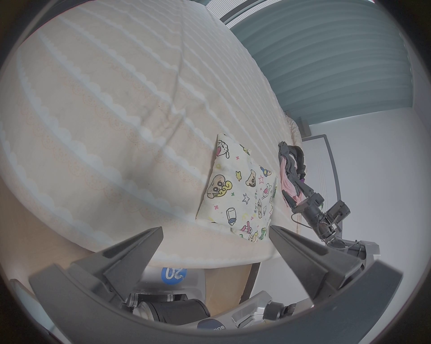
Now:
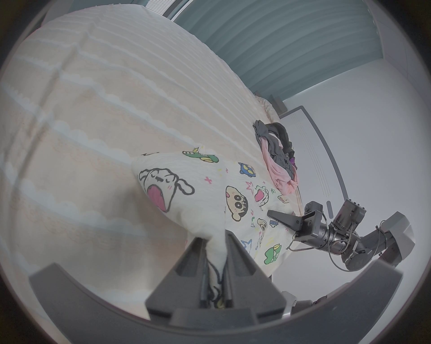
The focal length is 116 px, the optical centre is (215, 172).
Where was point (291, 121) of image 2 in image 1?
[311, 146]
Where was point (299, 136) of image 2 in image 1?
[315, 162]
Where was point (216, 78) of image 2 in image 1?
[260, 100]
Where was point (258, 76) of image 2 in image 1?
[292, 97]
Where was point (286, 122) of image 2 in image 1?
[307, 146]
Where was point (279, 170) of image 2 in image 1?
[289, 185]
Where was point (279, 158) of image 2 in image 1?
[292, 176]
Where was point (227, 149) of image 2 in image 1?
[260, 160]
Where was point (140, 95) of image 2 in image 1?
[225, 115]
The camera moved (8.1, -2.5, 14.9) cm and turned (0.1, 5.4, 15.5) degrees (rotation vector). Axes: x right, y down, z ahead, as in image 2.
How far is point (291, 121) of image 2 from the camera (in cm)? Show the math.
Same point in image 1: (311, 146)
Lens distortion: too large to triangulate
Depth ≈ 122.9 cm
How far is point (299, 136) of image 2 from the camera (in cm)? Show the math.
Same point in image 1: (315, 162)
Lens distortion: too large to triangulate
Depth ≈ 110.7 cm
